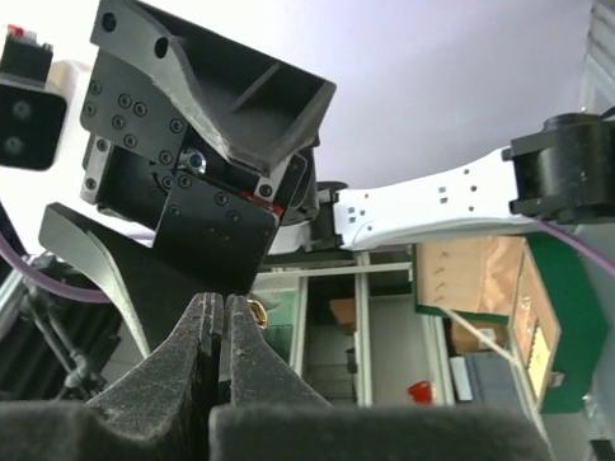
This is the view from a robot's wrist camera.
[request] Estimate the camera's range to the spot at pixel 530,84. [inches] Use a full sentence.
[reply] The estimated depth of the spot at pixel 530,84 from the camera is 29.6 inches.
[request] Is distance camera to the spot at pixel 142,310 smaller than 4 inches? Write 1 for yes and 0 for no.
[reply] 0
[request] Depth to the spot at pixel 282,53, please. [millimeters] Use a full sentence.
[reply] Seen from the camera, the spot at pixel 282,53 lies at a depth of 748 millimeters.
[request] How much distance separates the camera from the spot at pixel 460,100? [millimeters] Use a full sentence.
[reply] In this image, the depth of the spot at pixel 460,100 is roughly 774 millimeters.
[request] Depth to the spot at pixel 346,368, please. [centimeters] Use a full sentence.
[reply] Seen from the camera, the spot at pixel 346,368 lies at a depth of 266.5 centimeters.
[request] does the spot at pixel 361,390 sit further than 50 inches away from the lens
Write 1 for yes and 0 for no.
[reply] 1
